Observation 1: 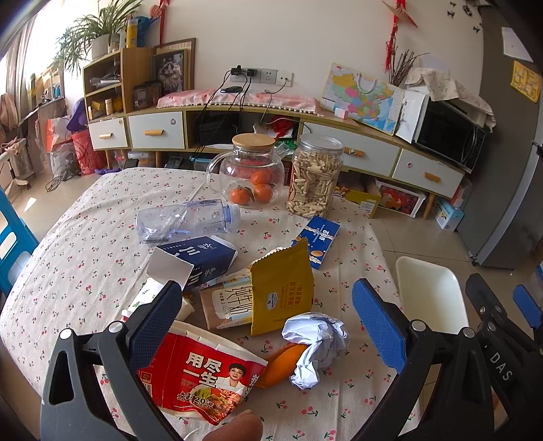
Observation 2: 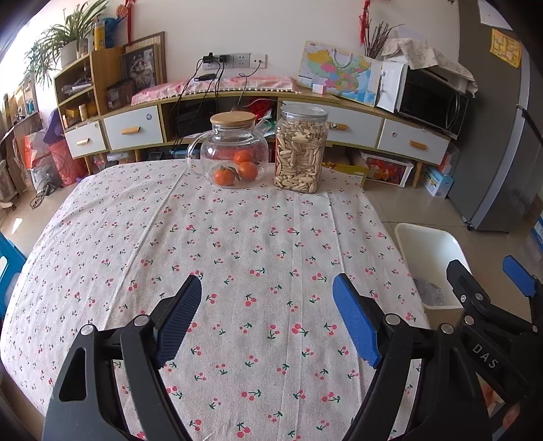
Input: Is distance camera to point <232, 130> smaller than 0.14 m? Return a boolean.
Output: False
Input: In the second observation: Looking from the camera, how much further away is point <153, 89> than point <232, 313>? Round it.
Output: Approximately 0.58 m.
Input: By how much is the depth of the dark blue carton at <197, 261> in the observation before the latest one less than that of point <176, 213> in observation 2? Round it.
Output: 0.12 m.
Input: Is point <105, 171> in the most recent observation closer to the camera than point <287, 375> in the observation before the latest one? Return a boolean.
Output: False
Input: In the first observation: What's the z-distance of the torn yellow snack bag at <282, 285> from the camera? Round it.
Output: Approximately 0.20 m.
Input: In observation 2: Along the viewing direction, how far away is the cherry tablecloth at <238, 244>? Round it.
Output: Approximately 0.30 m.
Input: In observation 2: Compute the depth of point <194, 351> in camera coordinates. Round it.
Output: Approximately 0.19 m.
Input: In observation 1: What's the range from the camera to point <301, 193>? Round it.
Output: Approximately 0.39 m.
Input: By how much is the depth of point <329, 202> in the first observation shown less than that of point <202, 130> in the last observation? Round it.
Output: 0.50 m.
